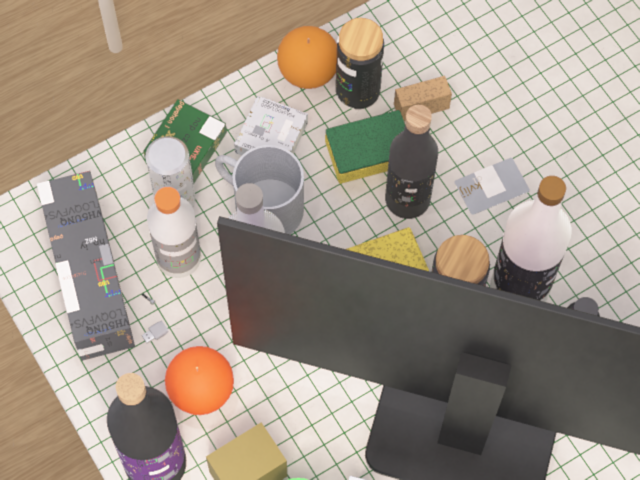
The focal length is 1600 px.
the depth at the block at pixel <248, 458>? 6.1 feet
Give me the range from the camera to the card at pixel <491, 186>. 6.9 feet
Please compare the spot at pixel <231, 456> and the spot at pixel <53, 101> and say which is nearer to the camera. the spot at pixel <231, 456>
distance camera the bottle at pixel <534, 243> 6.0 feet
In the actual world, the bottle at pixel <534, 243> is how far from the card at pixel <491, 186>? 0.9 feet
